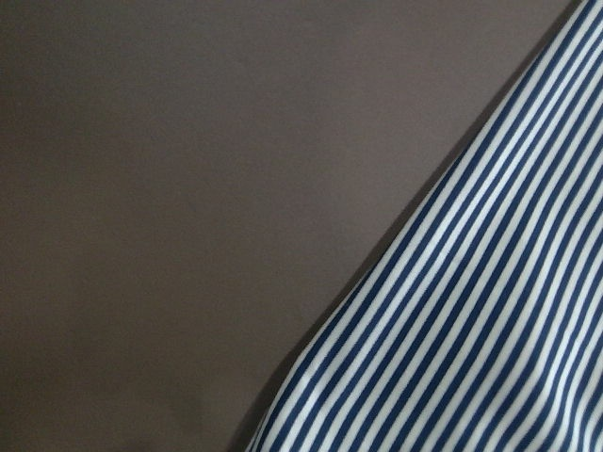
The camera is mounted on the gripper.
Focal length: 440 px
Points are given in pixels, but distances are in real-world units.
| Euclidean distance the spot at pixel (196, 123) to the spot at pixel (408, 228) | 3.9 inches. |
| Euclidean distance the spot at pixel (142, 286) to the spot at pixel (561, 49) | 8.0 inches. |
| Euclidean distance the spot at pixel (194, 249) to the spot at pixel (31, 73) | 4.2 inches. |
